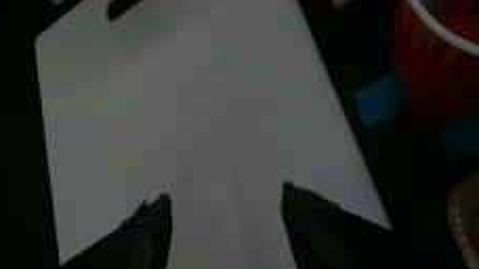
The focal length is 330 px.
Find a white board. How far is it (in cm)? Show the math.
Pixel: (185, 97)
Edge pixels: (59, 243), (348, 122)
Apparent size = √((348 - 59)² + (243 - 122)²) = 313 px
Physical size ≈ 27.2 cm
Depth = focal length · physical size / apparent size = 330 · 27.2 / 313 = 28.7 cm
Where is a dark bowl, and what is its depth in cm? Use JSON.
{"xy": [461, 215], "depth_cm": 20.9}
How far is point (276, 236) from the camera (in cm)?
24.7
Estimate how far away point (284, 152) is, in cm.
26.1
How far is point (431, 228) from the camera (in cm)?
21.6
